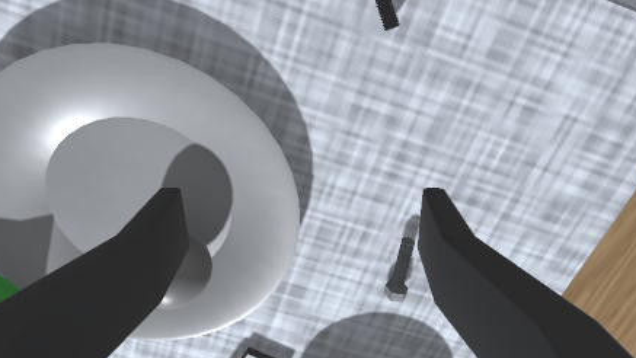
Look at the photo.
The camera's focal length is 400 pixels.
What's the left-right and up-down distance between where the gripper is pointing and the bolt at [399, 272]?
2.0 inches right, 3.6 inches down

What's the left-right and up-down distance between where the gripper is pointing and point [204, 41]?
2.1 inches left, 1.7 inches up

What's the left-right and up-down distance between where the gripper is pointing and point [515, 109]?
4.2 inches right, 0.3 inches up

how far r the fingers from the plate at [106, 156]
5.6 inches

Would moving the gripper 2.2 inches in its pointing direction leave it still before the bolt at [399, 272]?
yes

How far away along the pointing direction is point [515, 109] from the gripper fingertips?
3.6 inches

